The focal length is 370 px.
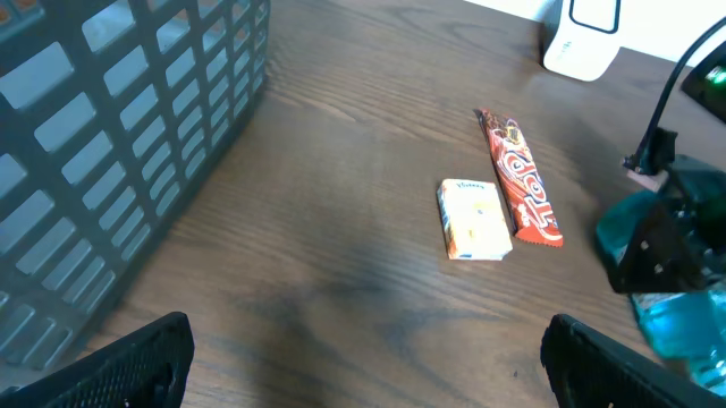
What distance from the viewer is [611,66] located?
55.8cm

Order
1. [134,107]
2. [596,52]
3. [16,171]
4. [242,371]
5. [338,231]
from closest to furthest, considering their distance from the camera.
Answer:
[16,171], [134,107], [242,371], [338,231], [596,52]

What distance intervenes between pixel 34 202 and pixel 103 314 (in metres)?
0.137

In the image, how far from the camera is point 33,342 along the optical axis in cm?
18.3

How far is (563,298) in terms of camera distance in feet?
1.096

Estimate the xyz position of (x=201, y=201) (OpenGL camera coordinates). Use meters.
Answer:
(-0.141, 0.003, -0.316)

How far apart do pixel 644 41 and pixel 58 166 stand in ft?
2.500

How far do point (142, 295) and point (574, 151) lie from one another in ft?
1.540

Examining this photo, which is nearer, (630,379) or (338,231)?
(630,379)

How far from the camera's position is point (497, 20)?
569 millimetres

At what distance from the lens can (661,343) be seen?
31.4 cm

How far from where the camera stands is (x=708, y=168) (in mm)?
283

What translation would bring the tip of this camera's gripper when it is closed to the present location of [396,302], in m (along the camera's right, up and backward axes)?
(0.026, -0.046, -0.208)

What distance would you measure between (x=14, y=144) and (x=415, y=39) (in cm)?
46.8

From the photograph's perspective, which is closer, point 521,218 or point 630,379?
point 630,379

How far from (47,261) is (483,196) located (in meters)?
0.316

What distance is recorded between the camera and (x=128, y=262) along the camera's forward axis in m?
0.246

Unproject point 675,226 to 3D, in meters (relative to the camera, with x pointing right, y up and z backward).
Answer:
(0.227, -0.016, -0.266)

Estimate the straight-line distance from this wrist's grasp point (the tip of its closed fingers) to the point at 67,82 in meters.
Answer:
0.145

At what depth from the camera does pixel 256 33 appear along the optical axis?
287mm

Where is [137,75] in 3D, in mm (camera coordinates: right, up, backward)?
(-110, 62, -175)

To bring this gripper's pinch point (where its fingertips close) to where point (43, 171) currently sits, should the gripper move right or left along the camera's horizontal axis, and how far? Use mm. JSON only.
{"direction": "left", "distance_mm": 128}

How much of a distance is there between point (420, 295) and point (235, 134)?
22.2 centimetres

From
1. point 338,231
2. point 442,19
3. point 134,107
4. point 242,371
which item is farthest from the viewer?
point 442,19

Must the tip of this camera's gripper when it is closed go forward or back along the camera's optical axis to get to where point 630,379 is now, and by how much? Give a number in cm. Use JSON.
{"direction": "back", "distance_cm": 2.9}

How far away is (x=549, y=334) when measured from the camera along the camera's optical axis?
9.4cm
